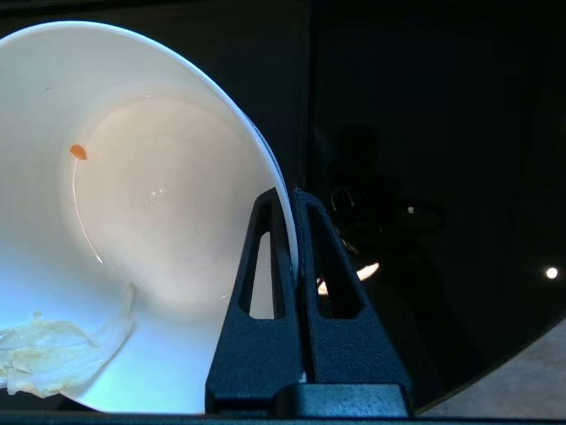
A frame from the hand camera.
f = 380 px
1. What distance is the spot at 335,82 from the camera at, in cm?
22.8
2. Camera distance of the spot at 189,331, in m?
0.159
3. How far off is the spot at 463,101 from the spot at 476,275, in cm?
9.9
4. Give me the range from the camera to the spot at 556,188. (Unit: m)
0.212
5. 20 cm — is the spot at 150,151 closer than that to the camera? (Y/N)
Y
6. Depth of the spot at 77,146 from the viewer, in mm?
153
